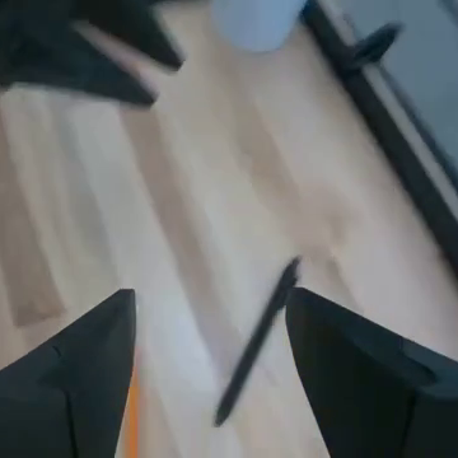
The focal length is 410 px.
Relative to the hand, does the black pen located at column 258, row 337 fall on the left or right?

Looks like right.

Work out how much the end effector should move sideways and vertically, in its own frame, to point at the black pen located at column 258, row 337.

Move the gripper 56 mm right and 132 mm down.

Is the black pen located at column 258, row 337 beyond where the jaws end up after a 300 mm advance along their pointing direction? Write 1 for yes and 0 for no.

0

